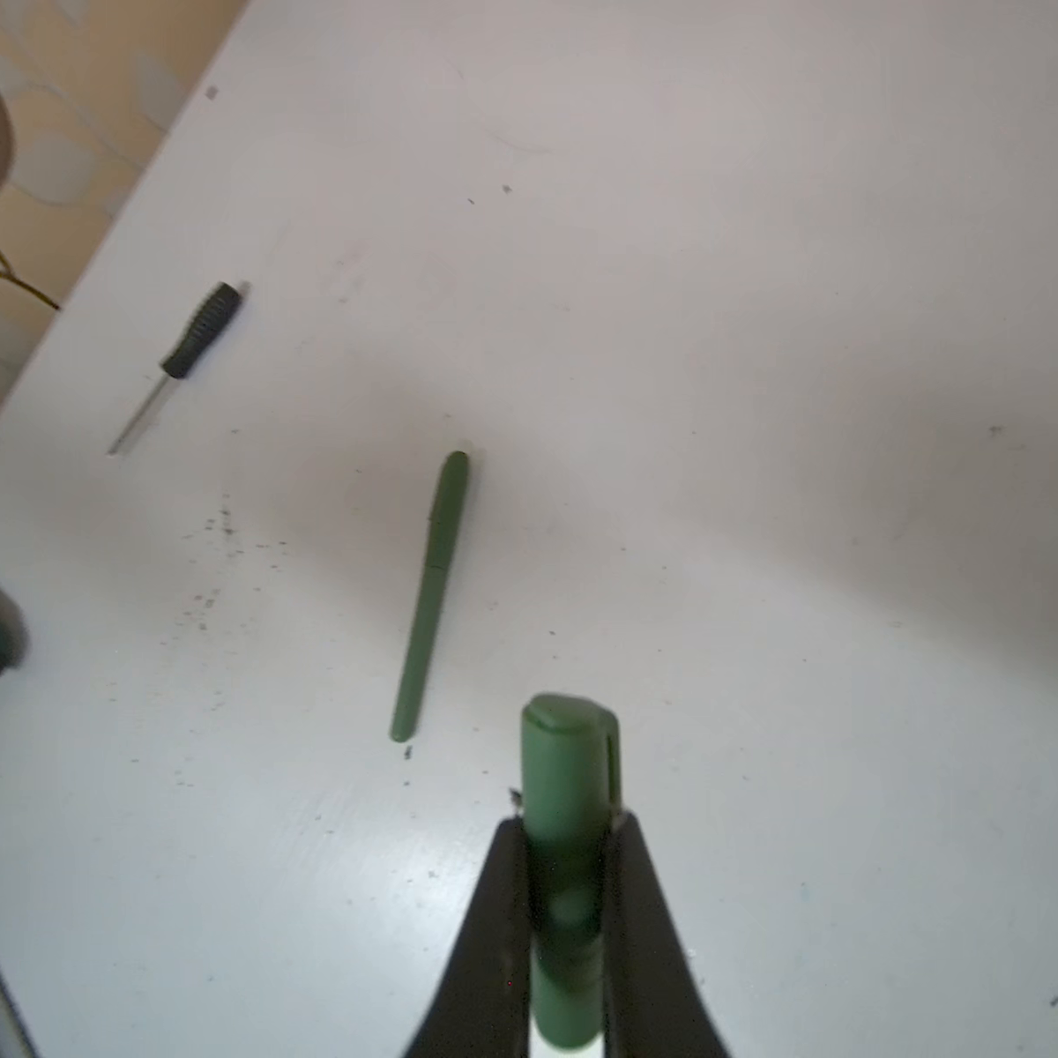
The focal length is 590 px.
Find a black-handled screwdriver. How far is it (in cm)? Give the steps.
Position in the image: (215, 314)
Endpoints: (120, 432), (235, 287)
Span in the image = √((235 − 120)² + (432 − 287)²) = 185 px
Physical span ≈ 13.8 cm
Distance = focal length × physical span ÷ span in the image = 590 × 13.8 ÷ 185 = 44.0 cm
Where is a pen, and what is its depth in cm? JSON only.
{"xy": [456, 472], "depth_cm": 31.2}
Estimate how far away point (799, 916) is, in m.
0.215
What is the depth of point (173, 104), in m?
0.596
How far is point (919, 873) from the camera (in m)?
0.206
